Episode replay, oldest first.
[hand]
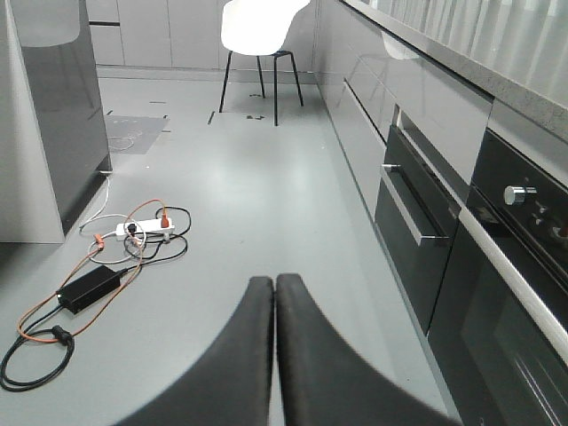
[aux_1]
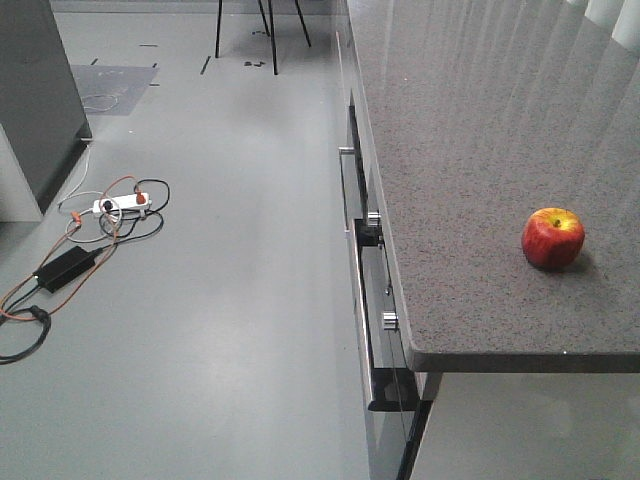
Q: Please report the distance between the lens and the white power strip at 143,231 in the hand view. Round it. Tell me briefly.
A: The depth is 1.7 m.
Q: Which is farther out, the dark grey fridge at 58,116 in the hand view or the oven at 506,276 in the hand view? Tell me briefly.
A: The dark grey fridge is further away.
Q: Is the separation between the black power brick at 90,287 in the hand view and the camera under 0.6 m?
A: nope
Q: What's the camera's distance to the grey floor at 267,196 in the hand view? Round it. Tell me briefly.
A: Close to 2.1 m.
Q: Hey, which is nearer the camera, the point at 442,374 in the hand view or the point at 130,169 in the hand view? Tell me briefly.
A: Closer: the point at 442,374 in the hand view
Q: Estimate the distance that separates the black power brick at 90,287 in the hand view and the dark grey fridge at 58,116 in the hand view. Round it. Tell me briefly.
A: Looks like 0.7 m.
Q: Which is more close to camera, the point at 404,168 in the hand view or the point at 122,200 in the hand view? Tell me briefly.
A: The closer one is the point at 404,168 in the hand view.
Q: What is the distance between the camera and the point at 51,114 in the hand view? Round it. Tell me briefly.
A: It's 1.6 m away.
